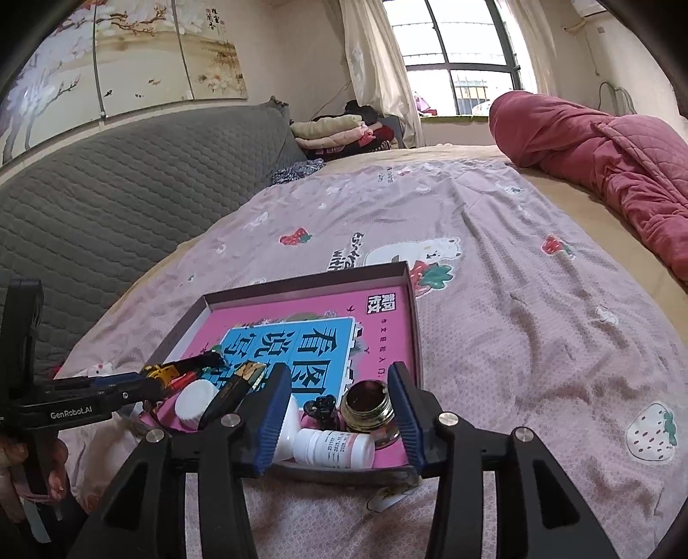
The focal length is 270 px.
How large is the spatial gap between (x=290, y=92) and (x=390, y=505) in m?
2.860

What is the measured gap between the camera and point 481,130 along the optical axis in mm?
2007

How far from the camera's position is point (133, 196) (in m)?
0.619

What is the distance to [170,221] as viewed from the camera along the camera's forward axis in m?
0.763

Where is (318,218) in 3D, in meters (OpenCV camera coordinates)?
(-0.053, -0.191, 0.589)

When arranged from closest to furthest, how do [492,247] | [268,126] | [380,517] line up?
[380,517], [492,247], [268,126]

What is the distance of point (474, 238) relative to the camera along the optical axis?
35.8 centimetres

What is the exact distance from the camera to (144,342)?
333 millimetres

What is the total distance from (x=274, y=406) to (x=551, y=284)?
1.016ft

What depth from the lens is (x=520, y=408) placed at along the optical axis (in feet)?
0.500

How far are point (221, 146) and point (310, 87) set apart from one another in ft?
6.035

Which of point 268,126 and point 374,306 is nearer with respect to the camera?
point 374,306

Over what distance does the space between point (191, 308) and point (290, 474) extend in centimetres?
29.4

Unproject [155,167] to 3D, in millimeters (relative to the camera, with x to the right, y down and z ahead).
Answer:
(-674, -483, 690)

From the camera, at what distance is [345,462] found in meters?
0.129

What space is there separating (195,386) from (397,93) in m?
2.806

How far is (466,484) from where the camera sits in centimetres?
4.7

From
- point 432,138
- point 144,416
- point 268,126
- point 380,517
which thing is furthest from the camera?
point 432,138

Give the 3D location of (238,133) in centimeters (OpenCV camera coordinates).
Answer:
(-53.8, -88.2, 110.7)

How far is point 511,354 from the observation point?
19.0 centimetres

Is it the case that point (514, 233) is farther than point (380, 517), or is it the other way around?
point (514, 233)

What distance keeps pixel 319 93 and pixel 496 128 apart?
87.60 inches

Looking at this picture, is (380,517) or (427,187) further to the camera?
(427,187)
